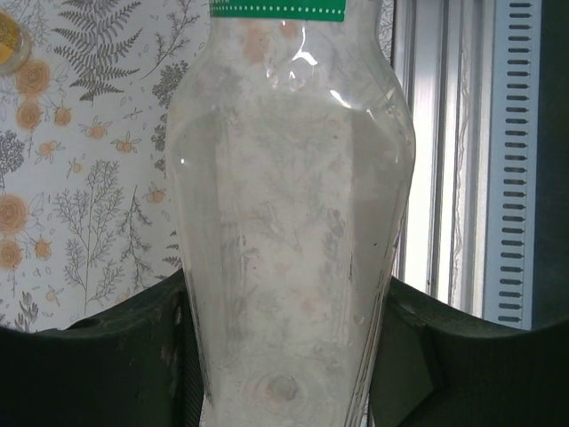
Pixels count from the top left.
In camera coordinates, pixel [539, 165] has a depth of 30.9 cm.
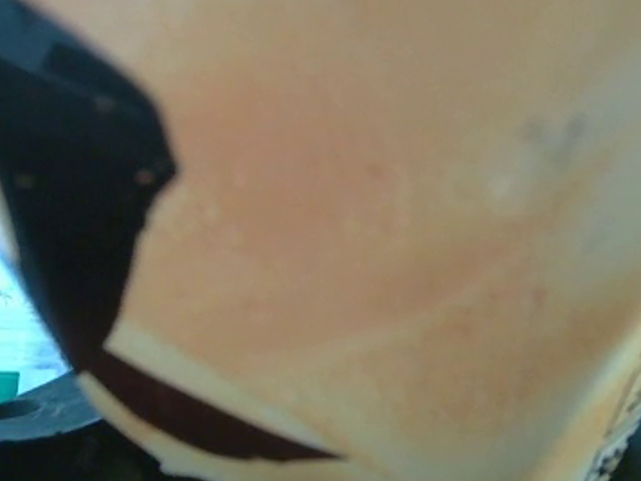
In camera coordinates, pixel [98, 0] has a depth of 4.3 cm.
